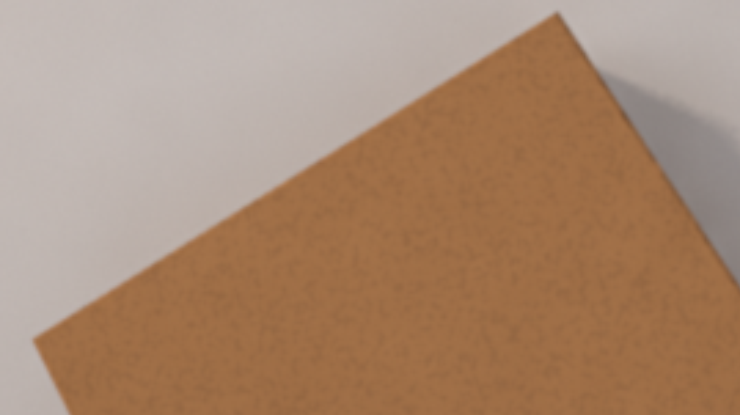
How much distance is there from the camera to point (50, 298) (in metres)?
0.24

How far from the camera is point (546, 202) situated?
0.646ft

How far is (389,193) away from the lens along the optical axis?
0.20 meters

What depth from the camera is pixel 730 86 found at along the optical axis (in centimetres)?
21.6
